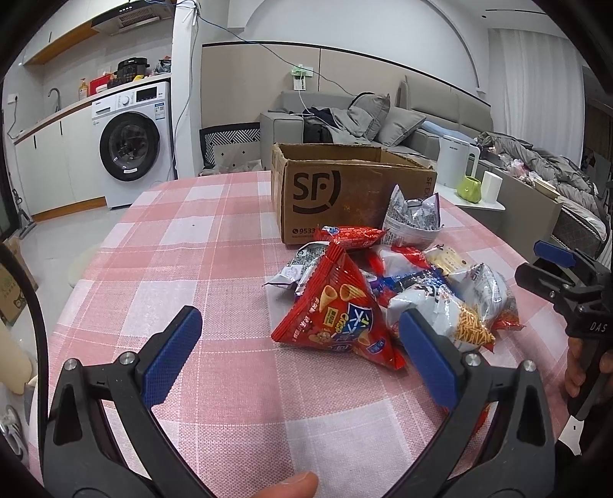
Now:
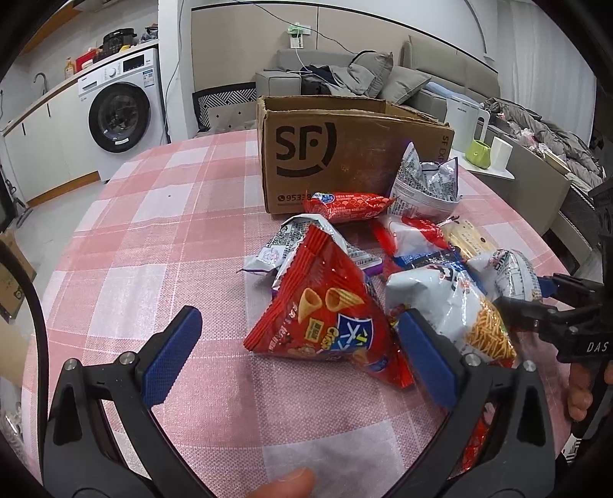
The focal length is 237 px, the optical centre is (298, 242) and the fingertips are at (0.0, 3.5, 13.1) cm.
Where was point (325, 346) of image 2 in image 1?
[338, 329]
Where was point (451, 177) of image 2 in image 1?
[432, 210]
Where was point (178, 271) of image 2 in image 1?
[208, 286]
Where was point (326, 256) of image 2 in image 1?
[340, 263]
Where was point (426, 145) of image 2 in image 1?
[413, 186]
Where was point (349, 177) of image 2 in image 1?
[350, 214]
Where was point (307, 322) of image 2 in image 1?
[325, 310]
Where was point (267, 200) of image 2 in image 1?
[283, 232]
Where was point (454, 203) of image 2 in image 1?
[435, 232]
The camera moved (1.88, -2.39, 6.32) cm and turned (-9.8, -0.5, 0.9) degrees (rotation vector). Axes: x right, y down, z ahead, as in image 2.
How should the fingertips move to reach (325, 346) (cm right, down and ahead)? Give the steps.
Same point in image 1: (338, 329)
Lens distortion: small
With the camera's turn undone = (338, 329) rotated by (9.8, 0.5, -0.9) degrees = (339, 285)
Shift in y = 285 - 346 = -61 px
Pixels from centre = 285 - 242 = 43 px
Depth = (focal length × move down - pixels from centre × move ahead) / shift = (237 × (-2.39) - 43 × 6.32) / (-61) = (-566.43 - 271.76) / (-61) = -838.19 / (-61) = 13.7 cm
Right of the camera ≈ 1.7 cm
Down from the camera ≈ 6.4 cm
Offset = (right, down, depth) - fingertips = (1.7, 6.4, 13.7) - (0.0, 3.5, 13.1) = (1.7, 2.9, 0.6) cm
Between the fingers? no
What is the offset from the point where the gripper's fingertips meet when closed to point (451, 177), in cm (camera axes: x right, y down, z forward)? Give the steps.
Same point in image 1: (432, 210)
Lens distortion: too large to triangulate
Depth ≈ 23.9 cm
Right of the camera ≈ 18.9 cm
Down from the camera ≈ -8.1 cm
Offset = (right, down, depth) - fingertips = (18.9, -8.1, 23.9) - (0.0, 3.5, 13.1) = (18.9, -11.6, 10.8) cm
Between the fingers? no
